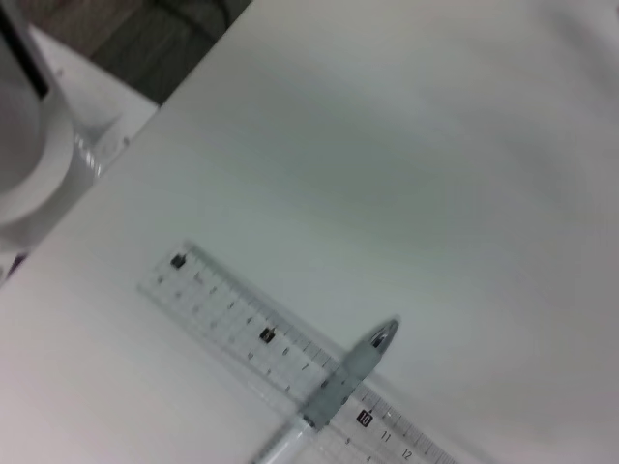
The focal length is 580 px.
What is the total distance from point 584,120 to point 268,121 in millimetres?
160

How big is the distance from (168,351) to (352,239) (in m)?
0.092

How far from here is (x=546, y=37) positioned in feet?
1.025

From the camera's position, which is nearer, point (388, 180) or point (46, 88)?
point (388, 180)

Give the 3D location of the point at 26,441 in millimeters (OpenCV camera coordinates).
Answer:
(-108, 78, 221)

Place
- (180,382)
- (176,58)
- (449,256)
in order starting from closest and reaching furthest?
(180,382) → (449,256) → (176,58)

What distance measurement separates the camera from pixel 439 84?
29.5 cm

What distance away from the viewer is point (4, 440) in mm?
220

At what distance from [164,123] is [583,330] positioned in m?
0.210

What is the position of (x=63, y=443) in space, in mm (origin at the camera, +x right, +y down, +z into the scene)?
(-95, 79, 223)

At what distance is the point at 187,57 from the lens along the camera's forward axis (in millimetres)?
1207

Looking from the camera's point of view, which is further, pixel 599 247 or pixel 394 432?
pixel 599 247

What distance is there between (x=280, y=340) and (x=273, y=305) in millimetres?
15

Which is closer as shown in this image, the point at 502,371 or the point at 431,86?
the point at 502,371

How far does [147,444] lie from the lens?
22.6 centimetres

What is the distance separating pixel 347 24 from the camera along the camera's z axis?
0.299 metres

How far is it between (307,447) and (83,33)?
3.866 ft

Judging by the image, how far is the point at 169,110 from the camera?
0.271 metres

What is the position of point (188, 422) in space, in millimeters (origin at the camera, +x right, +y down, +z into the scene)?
(-50, 74, 231)

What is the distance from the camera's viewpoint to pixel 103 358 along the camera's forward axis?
9.21 inches

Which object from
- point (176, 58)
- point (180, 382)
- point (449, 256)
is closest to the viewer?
point (180, 382)

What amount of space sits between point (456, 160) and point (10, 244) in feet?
2.033

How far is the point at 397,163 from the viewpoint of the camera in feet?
0.911
